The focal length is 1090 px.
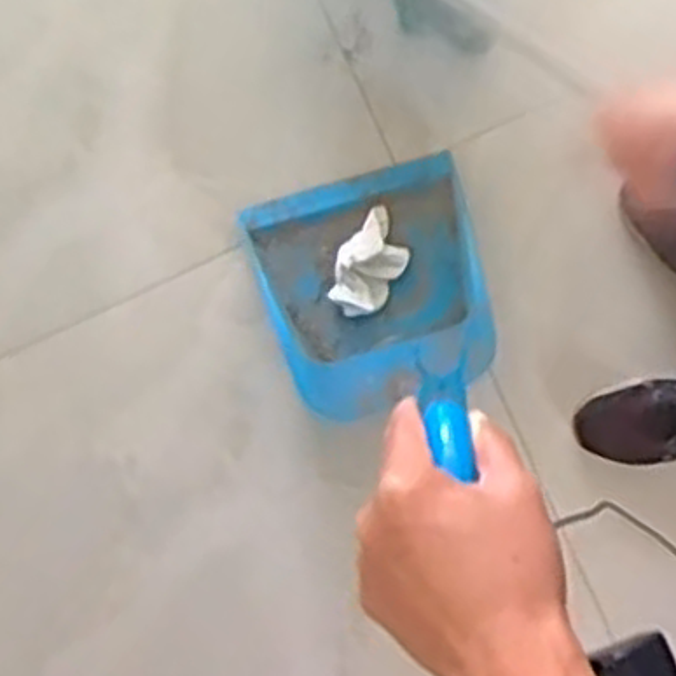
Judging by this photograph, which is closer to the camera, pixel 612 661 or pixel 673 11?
pixel 612 661

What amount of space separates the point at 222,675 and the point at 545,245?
59.7cm

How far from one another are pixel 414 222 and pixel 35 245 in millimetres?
414

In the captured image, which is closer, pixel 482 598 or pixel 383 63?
pixel 482 598

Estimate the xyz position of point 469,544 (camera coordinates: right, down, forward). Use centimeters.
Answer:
(4.8, 7.5, 40.6)

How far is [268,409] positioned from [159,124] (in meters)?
0.335

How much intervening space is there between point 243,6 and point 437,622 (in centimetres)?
91.2

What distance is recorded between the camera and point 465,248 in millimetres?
1169

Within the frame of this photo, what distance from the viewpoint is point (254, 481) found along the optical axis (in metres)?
1.219

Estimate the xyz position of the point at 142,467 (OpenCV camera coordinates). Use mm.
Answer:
(-215, 141, 1224)

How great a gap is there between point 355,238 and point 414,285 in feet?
0.266

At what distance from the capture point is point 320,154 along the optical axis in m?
1.204

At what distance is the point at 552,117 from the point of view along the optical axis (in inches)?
47.46

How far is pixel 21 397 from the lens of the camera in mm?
1208

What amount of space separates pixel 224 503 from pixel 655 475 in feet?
1.540

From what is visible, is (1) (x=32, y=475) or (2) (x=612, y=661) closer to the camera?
(2) (x=612, y=661)

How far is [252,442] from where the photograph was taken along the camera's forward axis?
122.1 cm

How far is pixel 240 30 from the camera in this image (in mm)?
1183

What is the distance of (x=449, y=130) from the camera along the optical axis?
47.58 inches

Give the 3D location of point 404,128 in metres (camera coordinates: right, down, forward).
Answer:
(0.074, -0.234, 1.205)

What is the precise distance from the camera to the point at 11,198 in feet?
3.916
